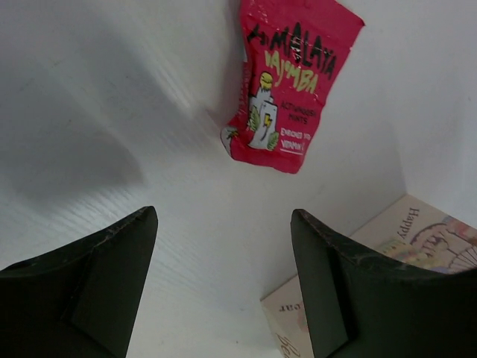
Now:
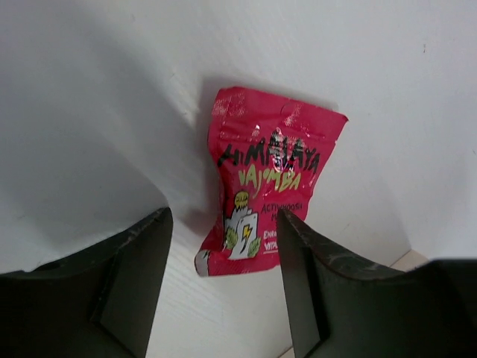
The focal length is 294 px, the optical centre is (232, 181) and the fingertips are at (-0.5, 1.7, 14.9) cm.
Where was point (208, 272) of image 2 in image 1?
[231, 154]
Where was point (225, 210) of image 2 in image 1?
[251, 89]
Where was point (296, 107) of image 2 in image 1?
[318, 1]
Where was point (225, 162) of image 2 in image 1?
[253, 41]
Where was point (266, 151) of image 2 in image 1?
[288, 43]
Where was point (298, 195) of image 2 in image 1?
[313, 101]
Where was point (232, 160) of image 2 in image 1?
[260, 39]
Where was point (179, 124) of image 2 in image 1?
out of view
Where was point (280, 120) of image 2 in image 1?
[304, 11]
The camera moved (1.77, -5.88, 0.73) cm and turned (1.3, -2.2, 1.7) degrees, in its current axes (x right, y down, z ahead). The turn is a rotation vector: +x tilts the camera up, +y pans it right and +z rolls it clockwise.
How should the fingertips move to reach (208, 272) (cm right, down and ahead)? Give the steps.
Match in image 1: (231, 154)
Lens distortion: small
Without the rotation = (231, 154) rotated by (-1.3, 2.2, -1.7) degrees = (242, 161)
Parallax in y = 161 - 272 = -111 px
Pixels from centre = 161 - 181 = -20 px
Depth = (focal length * move down - pixels from centre * move ahead) / parallax = (294 * (-5.88) - (-20) * 0.73) / (-111) = (-1728.72 - (-14.6)) / (-111) = -1714.12 / (-111) = 15.4 cm
Right of the camera = (x - centre x) * depth / focal length = (208 - 232) * 15.4 / 294 = -1.3 cm
Down from the camera = (y - centre y) * depth / focal length = (272 - 181) * 15.4 / 294 = 4.8 cm
From the fingertips = (right, down, depth) - fingertips = (-1.3, 4.8, 15.4) - (-0.5, 1.7, 14.9) = (-0.8, 3.1, 0.5) cm
Between the fingers? no
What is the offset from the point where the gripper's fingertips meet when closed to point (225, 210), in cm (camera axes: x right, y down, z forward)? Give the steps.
Match in image 1: (251, 89)
Lens distortion: small
Without the rotation = (251, 89) rotated by (-1.3, 2.2, -1.7) degrees = (260, 95)
Parallax in y = 95 - 210 = -115 px
Pixels from centre = 95 - 181 = -86 px
Depth = (focal length * move down - pixels from centre * move ahead) / parallax = (294 * (-5.88) - (-86) * 0.73) / (-115) = (-1728.72 - (-62.78)) / (-115) = -1665.94 / (-115) = 14.5 cm
Right of the camera = (x - centre x) * depth / focal length = (225 - 232) * 14.5 / 294 = -0.3 cm
Down from the camera = (y - centre y) * depth / focal length = (210 - 181) * 14.5 / 294 = 1.4 cm
From the fingertips = (right, down, depth) - fingertips = (-0.3, 1.4, 14.5) - (-0.5, 1.7, 14.9) = (0.2, -0.3, -0.4) cm
Between the fingers? yes
